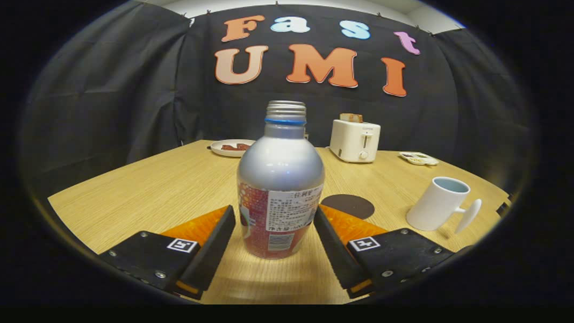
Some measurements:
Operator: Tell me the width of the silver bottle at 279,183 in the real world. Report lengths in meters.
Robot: 0.064 m.
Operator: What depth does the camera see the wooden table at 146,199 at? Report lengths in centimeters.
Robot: 26.3 cm.
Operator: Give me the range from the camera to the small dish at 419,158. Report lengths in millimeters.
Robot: 507 mm.
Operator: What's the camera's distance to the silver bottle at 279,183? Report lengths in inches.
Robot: 4.4 in.
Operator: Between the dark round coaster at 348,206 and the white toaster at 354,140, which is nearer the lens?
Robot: The dark round coaster.
